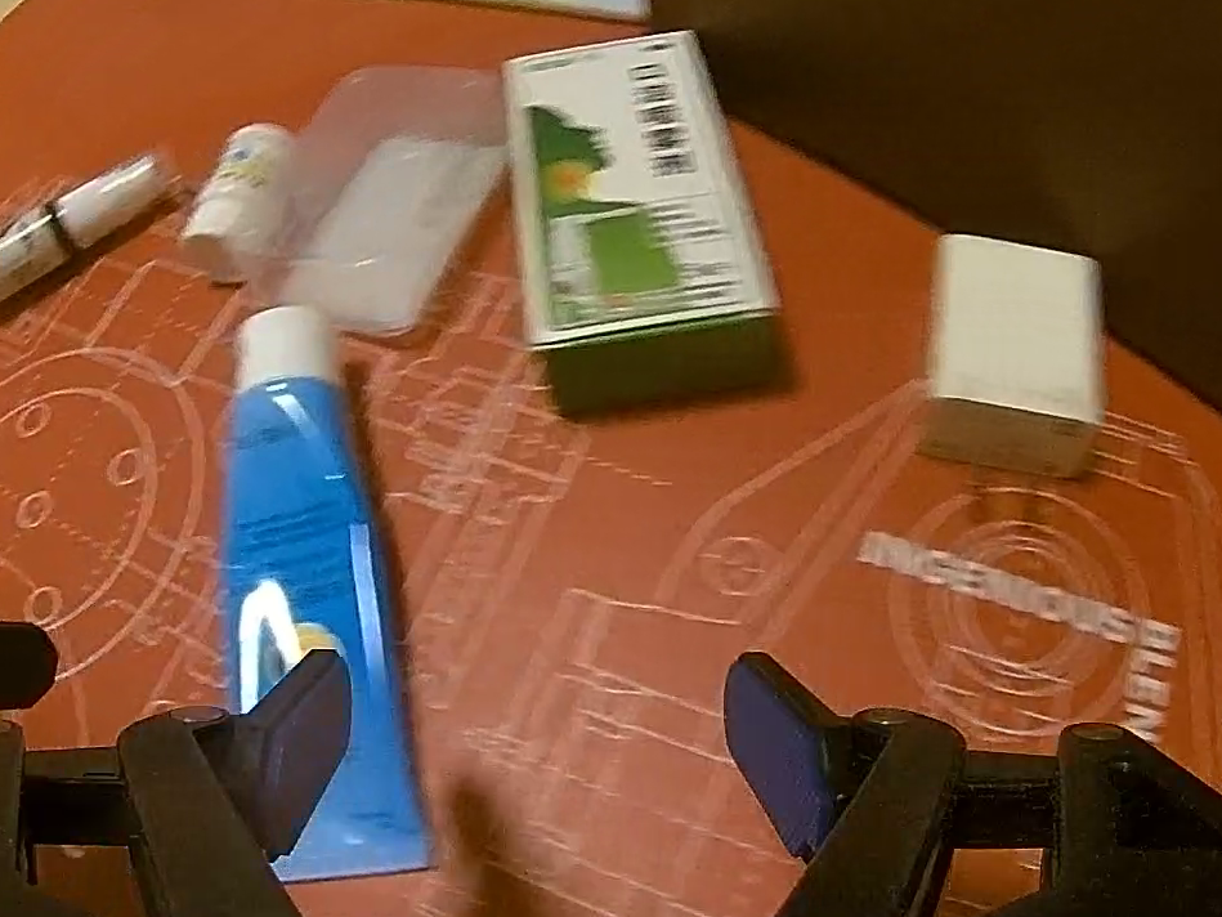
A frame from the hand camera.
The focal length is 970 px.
If a caption for this image read 'the white charger is on the left, the blue hand cream tube is on the right', would the caption contain an error?
Answer:
yes
If you sort the blue hand cream tube and the white charger by negative x ascending, which is at index 0, the blue hand cream tube or the white charger?
Answer:
the white charger
